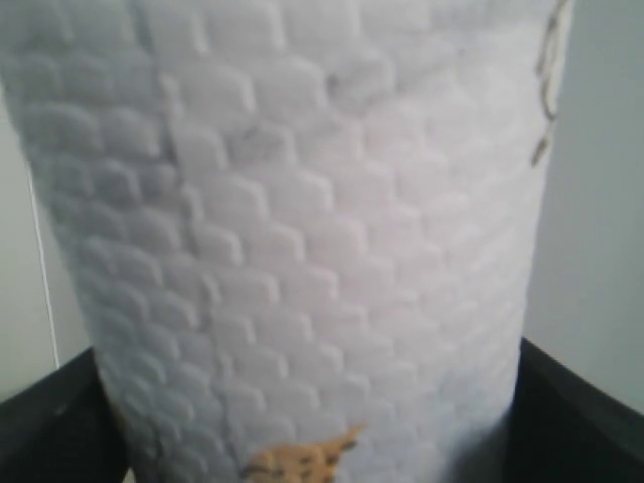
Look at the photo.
As far as I can tell, the surface at (37, 409) is 0.069 metres from the camera.
Between the surface at (630, 203) and the surface at (326, 135), the greater distance from the camera belongs to the surface at (630, 203).
As far as I can tell, the surface at (394, 235) is 0.058 metres from the camera.
distance from the surface at (326, 135) to the surface at (394, 235) is roughly 0.015 metres
The surface at (271, 446) has a depth from the camera of 0.065 metres.
The straight-line distance between the surface at (73, 349) and the surface at (630, 203) is 0.847 metres.
Between the surface at (379, 291) and the surface at (73, 349), the lens is nearest to the surface at (379, 291).
